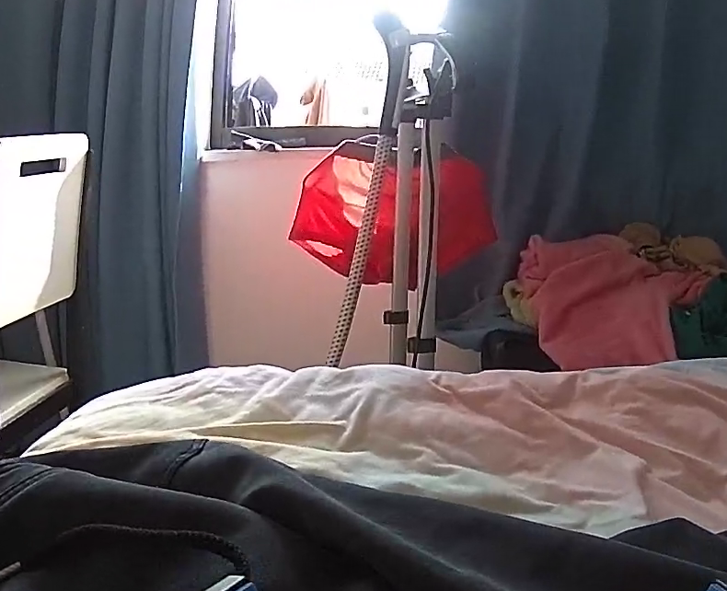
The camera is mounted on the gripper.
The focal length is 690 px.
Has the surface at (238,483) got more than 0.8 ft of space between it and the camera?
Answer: yes
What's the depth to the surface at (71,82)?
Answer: 6 ft
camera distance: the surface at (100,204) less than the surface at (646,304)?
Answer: no
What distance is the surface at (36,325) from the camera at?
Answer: 6 ft
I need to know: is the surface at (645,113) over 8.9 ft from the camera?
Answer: no
